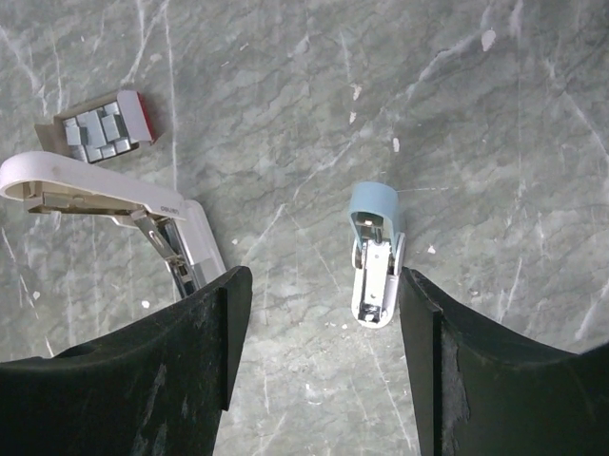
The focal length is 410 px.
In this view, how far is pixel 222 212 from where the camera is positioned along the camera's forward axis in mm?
295

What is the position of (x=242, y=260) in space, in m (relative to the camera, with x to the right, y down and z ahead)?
(-0.043, 0.023, 0.297)

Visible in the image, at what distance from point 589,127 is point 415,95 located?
3.76 inches

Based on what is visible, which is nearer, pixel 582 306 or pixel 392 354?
pixel 582 306

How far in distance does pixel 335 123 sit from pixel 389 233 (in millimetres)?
88

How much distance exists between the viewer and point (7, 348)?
0.399 metres

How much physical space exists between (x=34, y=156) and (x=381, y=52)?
0.187 meters

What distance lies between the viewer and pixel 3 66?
337mm

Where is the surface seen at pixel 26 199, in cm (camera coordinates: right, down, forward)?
(-13.1, -1.3, 20.6)

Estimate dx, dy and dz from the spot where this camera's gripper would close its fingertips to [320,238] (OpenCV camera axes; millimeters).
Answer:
(3, -11, 124)

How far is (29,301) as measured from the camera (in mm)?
378

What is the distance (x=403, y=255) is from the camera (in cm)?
25.5

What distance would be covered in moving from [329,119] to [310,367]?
6.74 inches

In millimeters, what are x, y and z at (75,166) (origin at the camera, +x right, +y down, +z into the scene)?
(-113, -31, 215)

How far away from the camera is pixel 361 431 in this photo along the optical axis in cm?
29.0

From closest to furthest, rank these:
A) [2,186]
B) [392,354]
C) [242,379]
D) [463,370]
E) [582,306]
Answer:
[463,370] → [2,186] → [582,306] → [392,354] → [242,379]

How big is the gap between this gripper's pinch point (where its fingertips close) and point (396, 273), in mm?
107

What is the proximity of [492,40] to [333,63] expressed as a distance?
9.1 cm

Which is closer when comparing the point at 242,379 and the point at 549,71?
the point at 549,71

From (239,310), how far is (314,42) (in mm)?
182

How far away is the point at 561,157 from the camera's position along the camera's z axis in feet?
0.705

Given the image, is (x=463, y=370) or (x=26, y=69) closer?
(x=463, y=370)

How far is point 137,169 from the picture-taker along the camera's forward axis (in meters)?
0.312

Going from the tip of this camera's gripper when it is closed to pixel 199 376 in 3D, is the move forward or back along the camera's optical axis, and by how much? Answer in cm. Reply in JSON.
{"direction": "back", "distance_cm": 5.0}

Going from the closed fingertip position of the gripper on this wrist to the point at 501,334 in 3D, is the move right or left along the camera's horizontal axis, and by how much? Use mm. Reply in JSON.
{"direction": "right", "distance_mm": 33}

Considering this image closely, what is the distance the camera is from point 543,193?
0.726ft

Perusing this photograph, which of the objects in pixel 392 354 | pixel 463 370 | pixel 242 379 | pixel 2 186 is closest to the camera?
pixel 463 370
